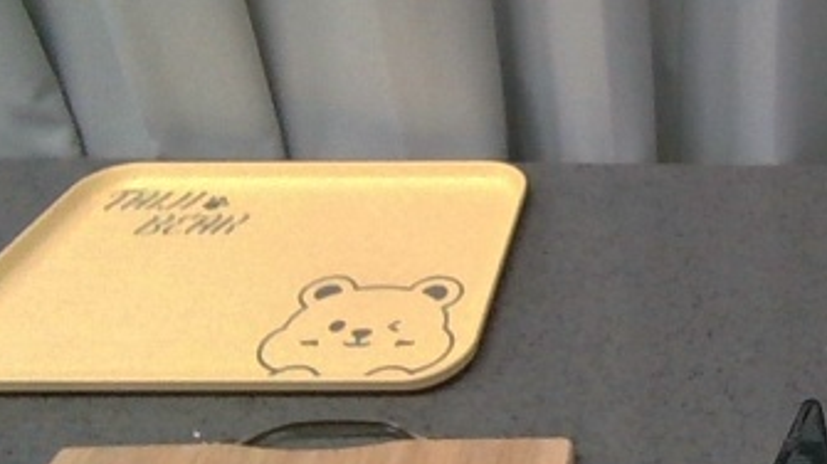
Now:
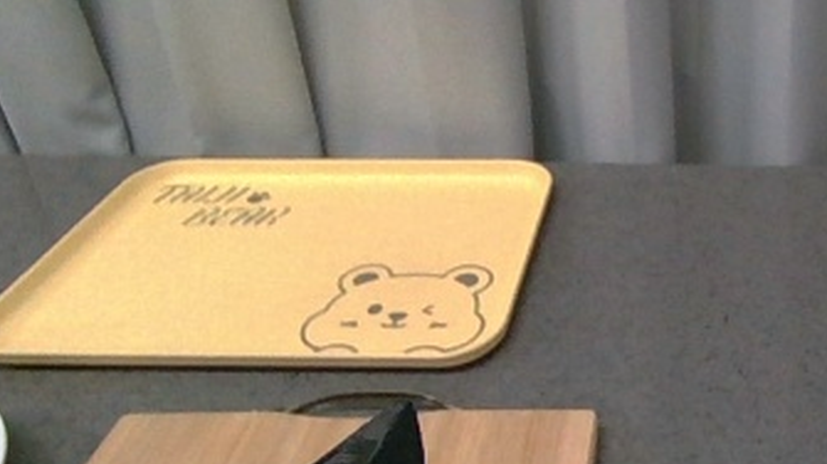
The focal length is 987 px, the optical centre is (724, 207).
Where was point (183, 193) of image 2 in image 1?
[136, 199]
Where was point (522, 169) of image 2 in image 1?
[494, 170]
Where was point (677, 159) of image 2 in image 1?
[658, 158]
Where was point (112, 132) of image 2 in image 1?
[61, 133]
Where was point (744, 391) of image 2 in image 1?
[729, 413]
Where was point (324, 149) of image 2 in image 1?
[286, 150]
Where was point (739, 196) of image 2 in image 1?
[723, 198]
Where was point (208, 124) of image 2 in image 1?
[163, 124]
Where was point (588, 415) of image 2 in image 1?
[563, 444]
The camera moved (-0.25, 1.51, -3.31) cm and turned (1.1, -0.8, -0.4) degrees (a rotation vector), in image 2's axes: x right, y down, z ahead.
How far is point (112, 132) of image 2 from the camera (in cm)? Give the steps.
Same point in image 1: (61, 133)
Lens distortion: too large to triangulate
Estimated depth ≈ 76.1 cm
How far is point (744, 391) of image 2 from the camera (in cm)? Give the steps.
Same point in image 1: (729, 413)
Lens distortion: small
Without the rotation = (729, 413) rotated by (-1.1, 0.8, 0.4) degrees = (741, 433)
Shift in y = 433 - 391 = 42 px
Pixels from centre = 433 - 207 = 226 px
Depth = (focal length × move down - pixels from centre × move ahead) / shift = (987 × 1.51 - 226 × (-3.31)) / 42 = (1490.37 - (-748.06)) / 42 = 2238.43 / 42 = 53.3 cm
